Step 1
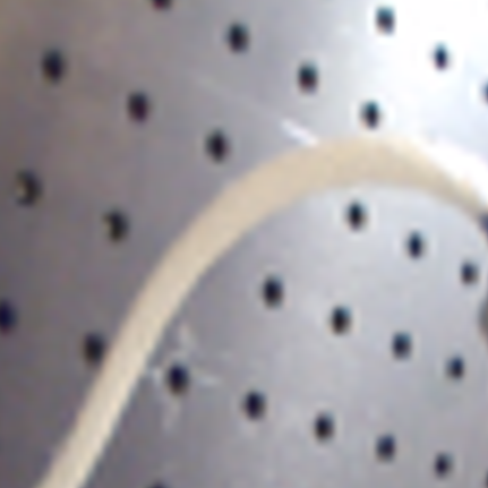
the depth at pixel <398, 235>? About 28.0 cm.
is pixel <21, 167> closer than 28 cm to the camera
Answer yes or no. Yes.
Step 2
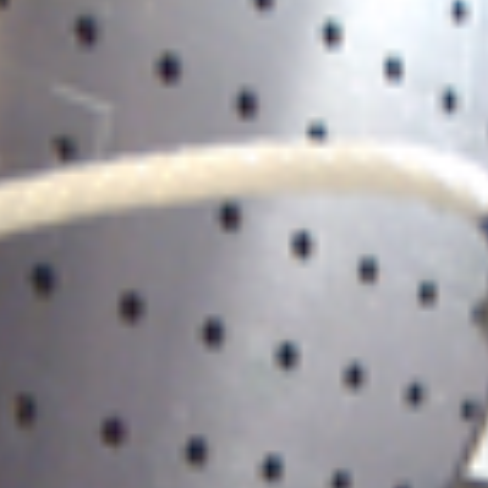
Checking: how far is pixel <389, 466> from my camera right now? About 27.4 cm.
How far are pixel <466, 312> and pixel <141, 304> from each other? About 11.5 cm.
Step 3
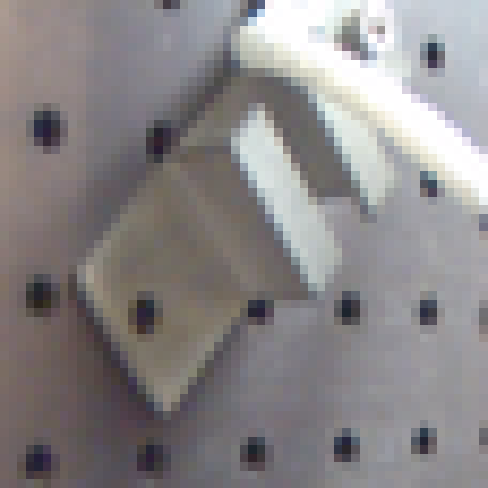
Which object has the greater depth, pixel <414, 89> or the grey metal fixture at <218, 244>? Pixel <414, 89>.
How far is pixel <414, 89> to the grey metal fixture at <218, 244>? About 6.5 cm.
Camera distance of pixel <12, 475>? About 16.9 cm.
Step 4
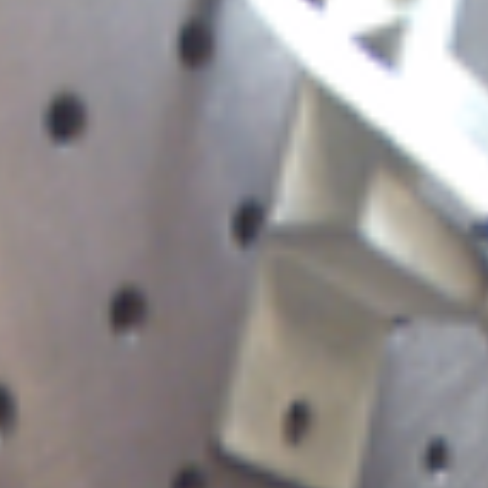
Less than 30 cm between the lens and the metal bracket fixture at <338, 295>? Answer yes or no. Yes.
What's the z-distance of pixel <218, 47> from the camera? About 14.9 cm.
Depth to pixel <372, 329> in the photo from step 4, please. About 16.2 cm.
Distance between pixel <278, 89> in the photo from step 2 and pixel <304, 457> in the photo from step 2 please About 8.0 cm.
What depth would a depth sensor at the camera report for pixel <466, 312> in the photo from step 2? About 29.3 cm.
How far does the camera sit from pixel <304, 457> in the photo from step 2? About 25.8 cm.
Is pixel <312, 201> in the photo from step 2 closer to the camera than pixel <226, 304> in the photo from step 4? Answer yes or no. No.
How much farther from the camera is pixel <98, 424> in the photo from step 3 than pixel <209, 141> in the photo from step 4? 3.0 cm.
